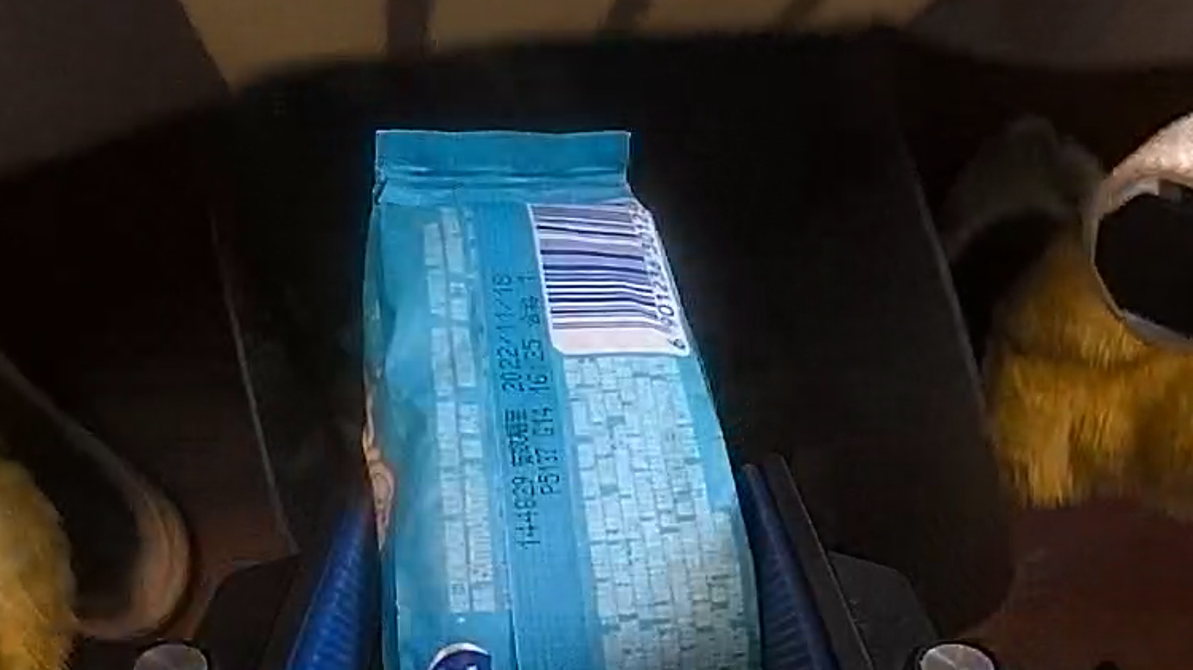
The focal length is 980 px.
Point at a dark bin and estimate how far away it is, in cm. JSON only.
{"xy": [902, 327], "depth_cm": 27.0}
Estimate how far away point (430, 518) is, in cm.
9.5
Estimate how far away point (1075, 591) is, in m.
0.459
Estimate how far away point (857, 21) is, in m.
0.260
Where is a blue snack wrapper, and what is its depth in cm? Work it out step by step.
Position in the image: (556, 468)
Edges: (372, 498), (733, 469)
Span in the image = √((733 − 372)² + (498 − 469)²) = 362 px
Real span ≈ 3.9 cm
Distance = focal length × real span / span in the image = 980 × 3.9 / 362 = 10.6 cm
